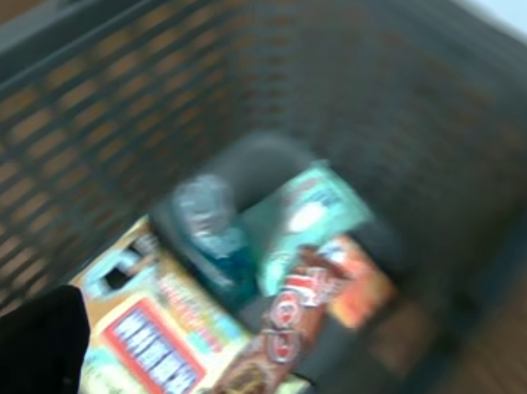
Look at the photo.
If I'm looking through this camera, how far away is the pale green packet (centimetres)?
46.5

What's the lateral misalignment of the pale green packet relative to the jaws (centimetres)? Count right as positive.
+0.4

